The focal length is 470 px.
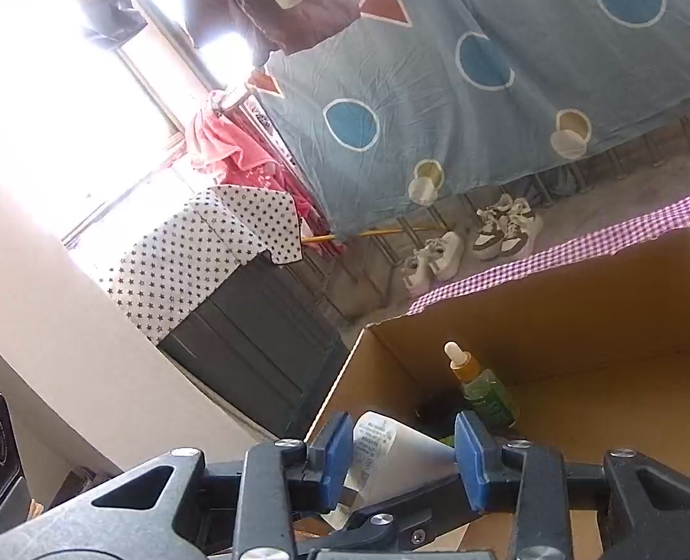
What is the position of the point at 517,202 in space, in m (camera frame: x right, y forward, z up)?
(0.559, 1.467, 0.261)

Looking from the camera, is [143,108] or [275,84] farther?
[143,108]

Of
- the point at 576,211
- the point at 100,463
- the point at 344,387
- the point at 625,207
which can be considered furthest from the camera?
the point at 576,211

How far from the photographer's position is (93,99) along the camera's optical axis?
180.2 centimetres

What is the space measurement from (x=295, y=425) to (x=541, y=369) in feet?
3.463

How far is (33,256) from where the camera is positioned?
34.21 inches

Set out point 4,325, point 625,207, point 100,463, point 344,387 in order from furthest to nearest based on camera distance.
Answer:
point 625,207
point 100,463
point 4,325
point 344,387

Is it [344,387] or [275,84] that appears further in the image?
[275,84]

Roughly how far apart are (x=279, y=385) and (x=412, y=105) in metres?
0.991

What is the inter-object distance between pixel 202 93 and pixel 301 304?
126.1cm

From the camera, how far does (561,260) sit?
0.488 metres

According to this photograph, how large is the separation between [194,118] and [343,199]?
764mm

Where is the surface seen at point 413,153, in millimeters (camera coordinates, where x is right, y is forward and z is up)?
(233, 1614, 447)

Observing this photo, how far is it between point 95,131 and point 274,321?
4.161 ft

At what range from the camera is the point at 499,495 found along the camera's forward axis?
0.087 metres

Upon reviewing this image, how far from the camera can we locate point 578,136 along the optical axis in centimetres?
131.9

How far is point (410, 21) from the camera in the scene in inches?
52.03

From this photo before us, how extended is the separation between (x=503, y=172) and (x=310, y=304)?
77.9cm

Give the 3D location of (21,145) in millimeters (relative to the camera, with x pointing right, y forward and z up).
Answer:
(-1336, 1543, 562)

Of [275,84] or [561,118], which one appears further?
[275,84]

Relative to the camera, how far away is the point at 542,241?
1.412 meters

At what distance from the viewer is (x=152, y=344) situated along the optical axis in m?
1.012

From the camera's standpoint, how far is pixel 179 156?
194.9 centimetres
